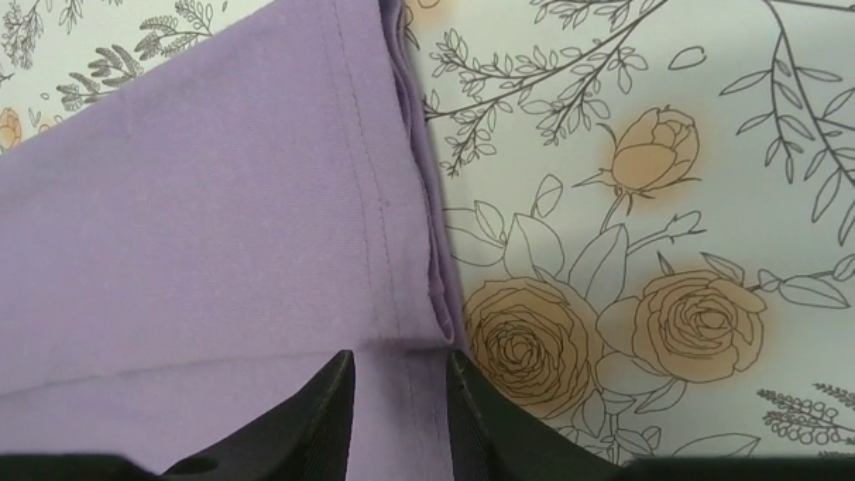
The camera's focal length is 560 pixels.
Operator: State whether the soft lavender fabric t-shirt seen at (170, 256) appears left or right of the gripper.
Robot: Easy: left.
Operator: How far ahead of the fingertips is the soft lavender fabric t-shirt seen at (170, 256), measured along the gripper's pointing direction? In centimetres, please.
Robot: Around 5.4 cm forward.
